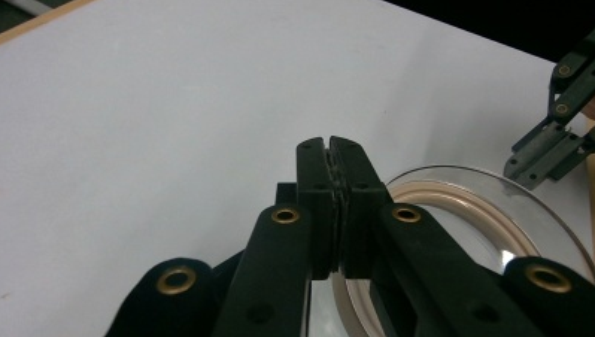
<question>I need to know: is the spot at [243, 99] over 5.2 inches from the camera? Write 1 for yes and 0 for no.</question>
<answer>1</answer>
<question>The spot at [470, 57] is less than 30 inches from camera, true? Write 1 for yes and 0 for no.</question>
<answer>1</answer>
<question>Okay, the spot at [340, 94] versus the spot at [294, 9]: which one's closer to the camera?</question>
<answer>The spot at [340, 94].</answer>
